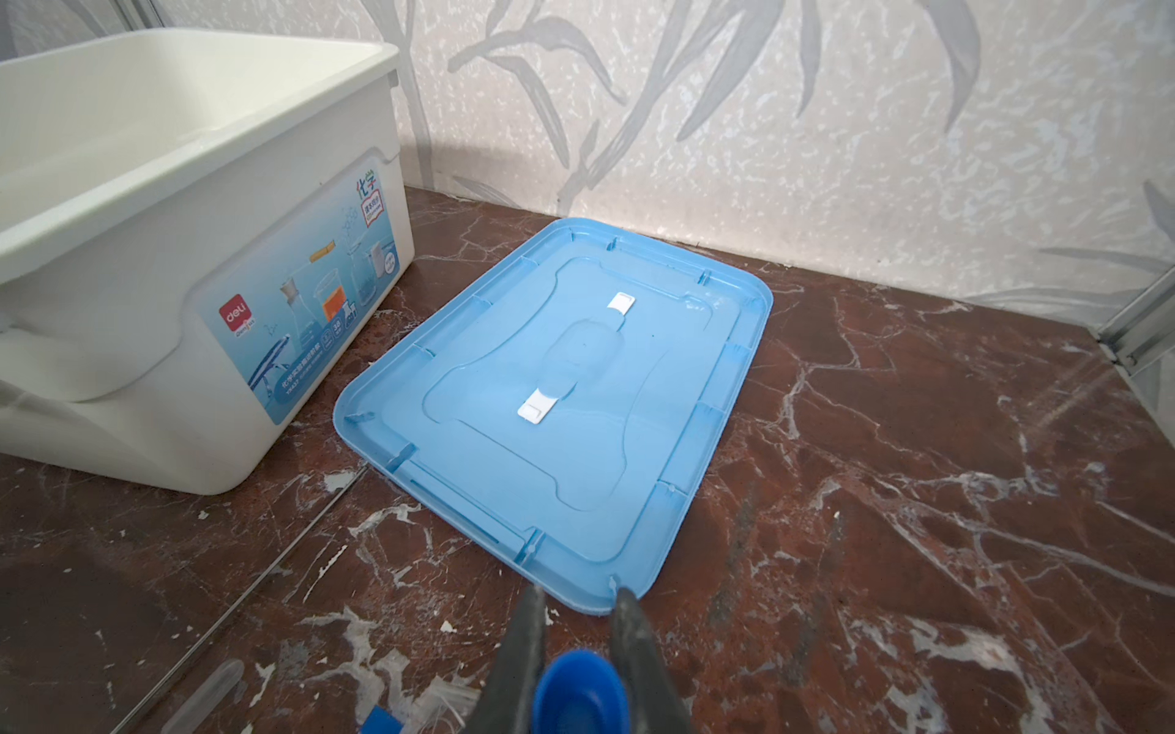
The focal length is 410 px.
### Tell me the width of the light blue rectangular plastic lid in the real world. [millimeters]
252 millimetres

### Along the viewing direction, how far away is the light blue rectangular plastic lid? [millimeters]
267 millimetres

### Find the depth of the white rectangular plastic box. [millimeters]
205 millimetres

